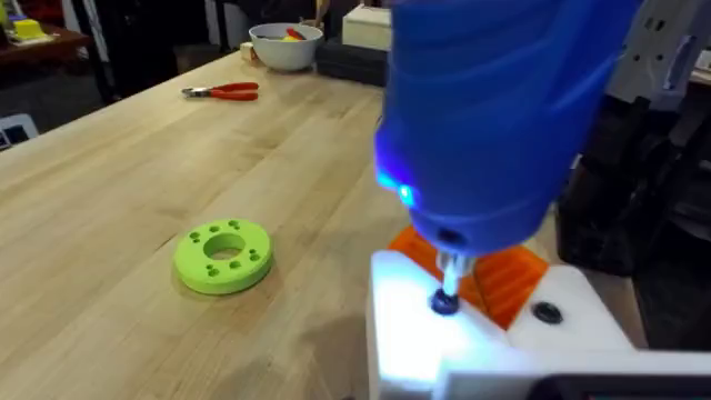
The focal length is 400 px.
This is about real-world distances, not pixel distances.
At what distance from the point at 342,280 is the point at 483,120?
308mm

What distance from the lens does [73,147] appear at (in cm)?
55.6

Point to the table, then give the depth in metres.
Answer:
(168, 157), 0.548 metres

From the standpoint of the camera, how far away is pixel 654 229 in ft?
1.36

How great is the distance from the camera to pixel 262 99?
2.392 feet

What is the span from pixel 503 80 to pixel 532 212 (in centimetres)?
4.2

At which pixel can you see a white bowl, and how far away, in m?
[286, 48], 0.795 m

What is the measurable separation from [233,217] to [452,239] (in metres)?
0.38

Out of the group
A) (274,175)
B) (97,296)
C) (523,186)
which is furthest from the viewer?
(274,175)

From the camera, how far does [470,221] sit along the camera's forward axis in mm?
111

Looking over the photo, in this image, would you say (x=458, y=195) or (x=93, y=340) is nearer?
(x=458, y=195)

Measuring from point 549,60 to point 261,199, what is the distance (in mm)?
425

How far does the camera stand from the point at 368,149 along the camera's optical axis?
0.60 metres

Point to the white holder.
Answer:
(422, 335)

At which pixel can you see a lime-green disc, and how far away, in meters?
(223, 255), 0.395 meters

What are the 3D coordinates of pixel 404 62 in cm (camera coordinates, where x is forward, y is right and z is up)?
(9.7, 1.3, 3.4)

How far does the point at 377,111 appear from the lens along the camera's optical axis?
71.7 centimetres

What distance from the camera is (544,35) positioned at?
82 mm

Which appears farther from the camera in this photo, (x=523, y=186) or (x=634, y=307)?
(x=634, y=307)

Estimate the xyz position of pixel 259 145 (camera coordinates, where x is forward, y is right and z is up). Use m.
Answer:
(0.592, -0.136, 0.087)

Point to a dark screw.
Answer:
(444, 302)

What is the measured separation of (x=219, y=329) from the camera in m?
0.33
